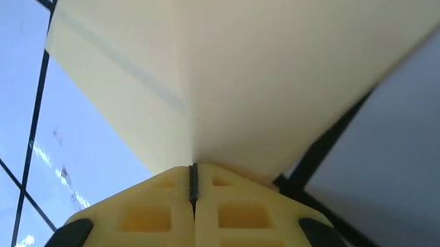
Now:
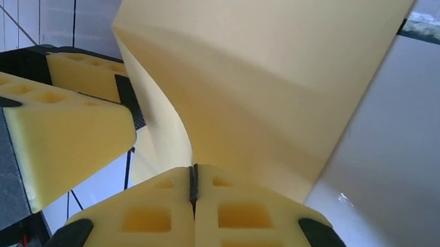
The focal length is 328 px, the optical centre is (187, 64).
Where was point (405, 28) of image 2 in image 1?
out of view
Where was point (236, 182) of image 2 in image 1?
on the gripper
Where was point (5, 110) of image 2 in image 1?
out of view
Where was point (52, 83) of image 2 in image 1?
out of view
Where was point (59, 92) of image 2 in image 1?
out of view
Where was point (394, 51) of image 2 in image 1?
out of view
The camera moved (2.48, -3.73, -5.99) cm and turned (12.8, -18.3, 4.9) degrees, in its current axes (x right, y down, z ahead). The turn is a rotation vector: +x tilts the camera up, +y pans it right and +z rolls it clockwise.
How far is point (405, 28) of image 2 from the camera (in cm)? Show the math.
Match in image 1: out of view, so can't triangulate
Estimated depth ~ 7.5 cm
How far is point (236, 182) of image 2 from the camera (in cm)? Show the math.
Match in image 1: it moves with the camera, so can't triangulate
Estimated depth ~ 7.8 cm
